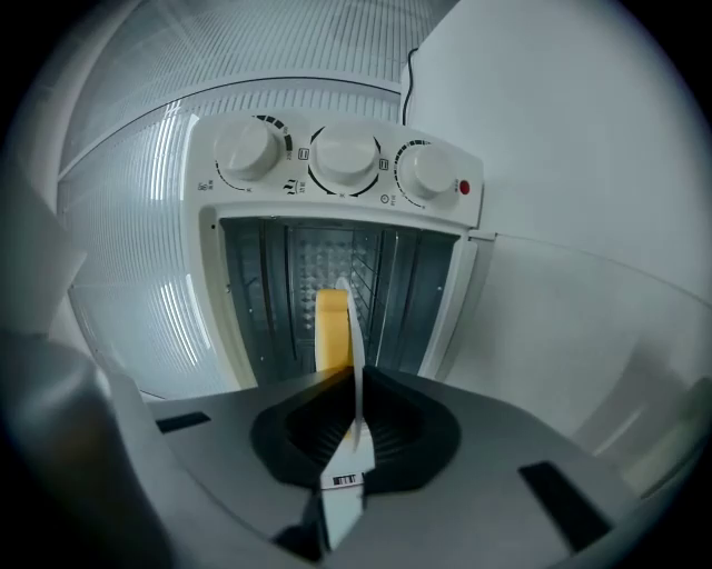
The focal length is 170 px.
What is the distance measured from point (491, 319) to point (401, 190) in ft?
0.44

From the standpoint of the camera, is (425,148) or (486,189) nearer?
(425,148)

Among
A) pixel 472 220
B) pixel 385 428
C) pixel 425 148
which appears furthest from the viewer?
pixel 472 220

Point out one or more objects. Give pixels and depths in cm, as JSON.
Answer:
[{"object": "plate", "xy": [358, 373], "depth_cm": 9.8}]

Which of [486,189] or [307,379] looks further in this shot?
[486,189]

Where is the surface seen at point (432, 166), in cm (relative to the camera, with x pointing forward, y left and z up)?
(10.1, -5.3, 8.4)

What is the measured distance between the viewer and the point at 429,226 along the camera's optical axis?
0.14 metres

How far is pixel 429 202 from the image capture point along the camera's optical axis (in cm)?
12.1

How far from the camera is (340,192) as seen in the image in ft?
0.34

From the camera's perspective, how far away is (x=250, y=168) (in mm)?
77

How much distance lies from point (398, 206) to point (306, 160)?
72mm

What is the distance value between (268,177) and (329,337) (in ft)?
0.37

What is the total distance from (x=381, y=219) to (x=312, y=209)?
0.05 meters

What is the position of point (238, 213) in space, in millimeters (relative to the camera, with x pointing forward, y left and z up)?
(97, 83, 48)

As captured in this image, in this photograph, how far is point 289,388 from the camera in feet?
0.23

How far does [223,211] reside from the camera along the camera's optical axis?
0.305ft

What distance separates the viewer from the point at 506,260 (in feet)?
0.36

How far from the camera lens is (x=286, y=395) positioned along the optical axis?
6.3 cm
